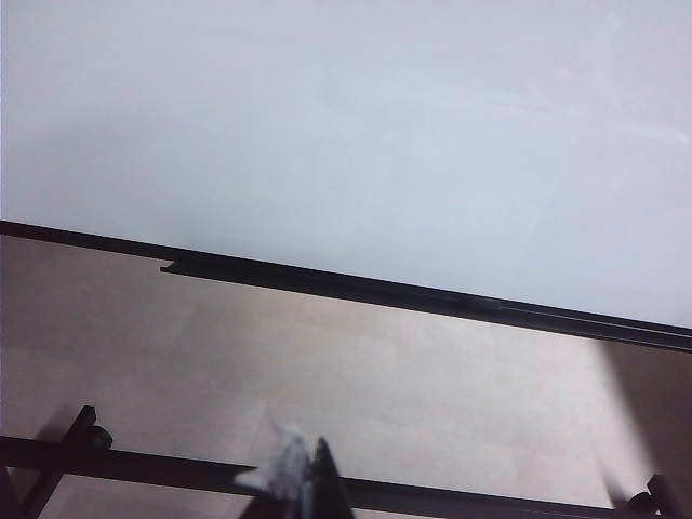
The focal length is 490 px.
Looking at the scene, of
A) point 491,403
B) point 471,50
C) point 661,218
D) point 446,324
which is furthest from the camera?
point 446,324

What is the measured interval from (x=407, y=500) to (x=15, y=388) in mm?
842

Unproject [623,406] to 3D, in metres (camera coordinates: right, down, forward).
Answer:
(0.724, 0.393, 1.333)

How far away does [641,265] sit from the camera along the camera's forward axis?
1.615ft

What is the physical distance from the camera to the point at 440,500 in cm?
75.9

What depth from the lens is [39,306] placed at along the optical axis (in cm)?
120.3

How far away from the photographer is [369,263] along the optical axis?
523mm

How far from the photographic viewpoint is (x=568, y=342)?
1529 millimetres

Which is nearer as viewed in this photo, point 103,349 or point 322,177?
point 322,177

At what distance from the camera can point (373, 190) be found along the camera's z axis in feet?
1.559

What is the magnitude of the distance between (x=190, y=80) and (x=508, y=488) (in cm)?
105.4

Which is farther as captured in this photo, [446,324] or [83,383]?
[446,324]

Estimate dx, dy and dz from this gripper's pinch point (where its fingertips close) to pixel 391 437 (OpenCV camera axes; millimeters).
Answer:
(96, 379, 1065)

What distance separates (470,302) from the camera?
0.536 metres

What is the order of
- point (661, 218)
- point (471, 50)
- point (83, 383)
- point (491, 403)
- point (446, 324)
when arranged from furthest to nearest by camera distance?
point (446, 324) > point (491, 403) > point (83, 383) > point (661, 218) > point (471, 50)

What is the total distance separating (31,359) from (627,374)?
5.098ft

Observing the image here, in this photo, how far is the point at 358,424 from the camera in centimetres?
117.4

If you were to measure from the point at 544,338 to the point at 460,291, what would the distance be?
112.3cm

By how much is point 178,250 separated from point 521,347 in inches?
47.49

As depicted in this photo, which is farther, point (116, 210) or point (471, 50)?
point (116, 210)

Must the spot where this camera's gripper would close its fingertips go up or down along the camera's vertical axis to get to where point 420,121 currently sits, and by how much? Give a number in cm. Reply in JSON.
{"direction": "up", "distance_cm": 16.0}

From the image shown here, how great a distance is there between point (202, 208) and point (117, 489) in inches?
27.17

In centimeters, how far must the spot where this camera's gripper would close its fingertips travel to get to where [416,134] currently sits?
38.2

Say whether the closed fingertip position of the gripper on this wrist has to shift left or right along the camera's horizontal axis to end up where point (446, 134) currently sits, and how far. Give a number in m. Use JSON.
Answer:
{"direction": "right", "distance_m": 0.090}

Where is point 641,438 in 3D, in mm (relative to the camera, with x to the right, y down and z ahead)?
(725, 450, 1247)

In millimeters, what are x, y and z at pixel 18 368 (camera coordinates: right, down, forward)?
(-730, 233, 1068)

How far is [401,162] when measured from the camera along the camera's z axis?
45.6cm
